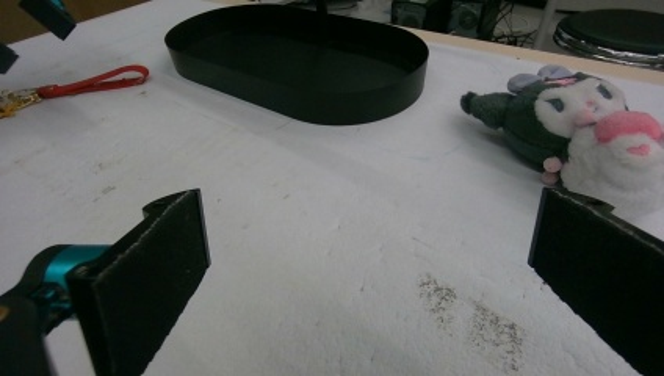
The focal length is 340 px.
**How far does the camera sit from the black tray at (313, 94), in cm? Round it. Number only.**
26

**How far is the black tray at (313, 94) from pixel (320, 271), in cm? Round it. Number only.**
14

**Guess how far pixel (469, 334) is from the lens. (Unit: cm) Round it. Number only.**
15

**How far does the camera sit from pixel (320, 271), in cm? Round it. Number only.**
18

**Taking pixel (321, 320) as the closer one, how much farther is pixel (647, 220), in cm? Round it. Number only.**
3

